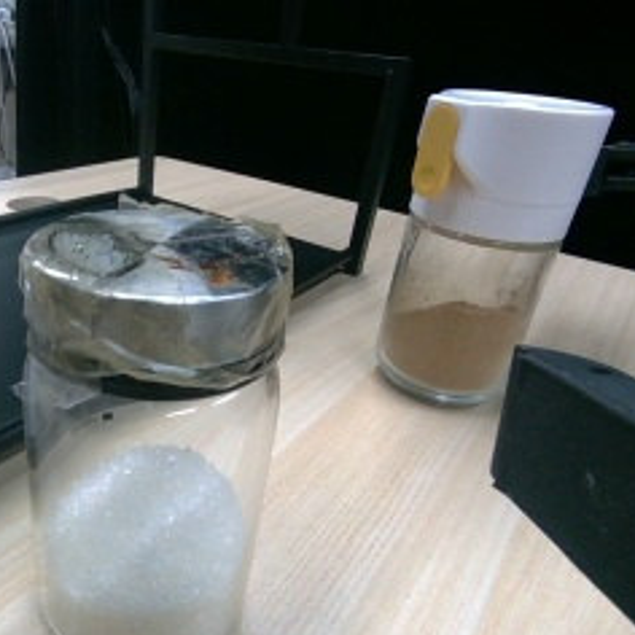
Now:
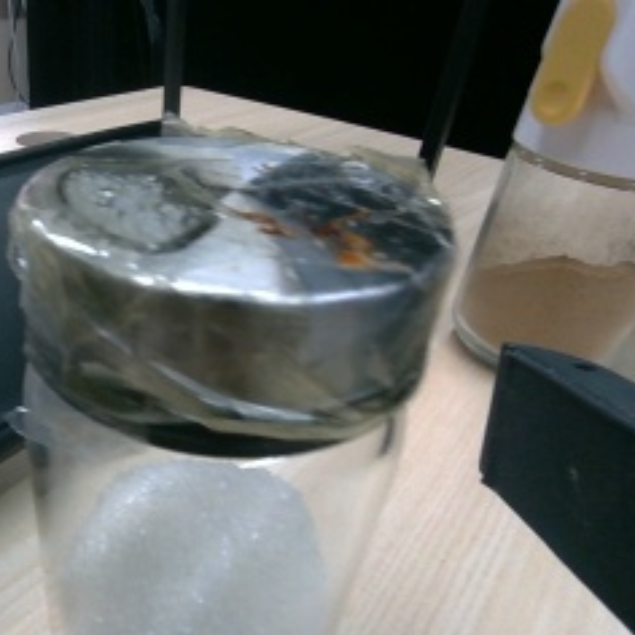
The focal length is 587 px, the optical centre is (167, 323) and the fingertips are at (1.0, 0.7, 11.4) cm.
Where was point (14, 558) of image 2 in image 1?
[8, 535]
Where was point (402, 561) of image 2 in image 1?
[318, 537]
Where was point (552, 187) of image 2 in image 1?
[442, 245]
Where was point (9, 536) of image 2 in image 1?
[3, 521]
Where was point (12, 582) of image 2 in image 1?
[5, 552]
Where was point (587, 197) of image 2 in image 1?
[469, 254]
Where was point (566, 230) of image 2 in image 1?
[461, 280]
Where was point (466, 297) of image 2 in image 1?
[385, 336]
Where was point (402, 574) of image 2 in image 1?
[317, 547]
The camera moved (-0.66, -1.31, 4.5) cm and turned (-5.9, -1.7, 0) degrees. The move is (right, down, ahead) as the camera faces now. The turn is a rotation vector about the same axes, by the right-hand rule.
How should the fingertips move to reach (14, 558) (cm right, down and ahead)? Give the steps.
Match in image 1: (8, 535)
Lens distortion: small
With the camera's turn undone = (8, 535) rotated by (5.9, 1.7, 0) degrees = (31, 468)
Parallax in y = 468 − 558 = -90 px
Pixels from centre = 468 − 323 = 145 px
Depth = (focal length × move down − pixels from centre × move ahead) / parallax = (587 × (-1.31) − 145 × 4.5) / (-90) = (-768.97 − 652.5) / (-90) = -1421.47 / (-90) = 15.8 cm
Right of the camera = (x − centre x) × depth / focal length = (14 − 167) × 15.8 / 587 = -4.1 cm
Down from the camera = (y − centre y) × depth / focal length = (558 − 323) × 15.8 / 587 = 6.3 cm
Offset = (right, down, depth) − fingertips = (-4.1, 6.3, 15.8) − (1.0, 0.7, 11.4) = (-5.1, 5.6, 4.4) cm
Would the fingertips close on that exact spot? no
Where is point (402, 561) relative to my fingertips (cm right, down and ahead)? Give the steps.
Match in image 1: (318, 537)
Lens distortion: small
With the camera's turn undone = (318, 537) rotated by (5.9, 1.7, 0) degrees = (332, 472)
Parallax in y = 472 − 561 = -89 px
Pixels from centre = 472 − 323 = 149 px
Depth = (focal length × move down − pixels from centre × move ahead) / parallax = (587 × (-1.31) − 149 × 4.5) / (-89) = (-768.97 − 670.5) / (-89) = -1439.47 / (-89) = 16.2 cm
Right of the camera = (x − centre x) × depth / focal length = (402 − 167) × 16.2 / 587 = 6.5 cm
Down from the camera = (y − centre y) × depth / focal length = (561 − 323) × 16.2 / 587 = 6.6 cm
Offset = (right, down, depth) − fingertips = (6.5, 6.6, 16.2) − (1.0, 0.7, 11.4) = (5.5, 5.9, 4.8) cm
Would the fingertips close on that exact spot? no
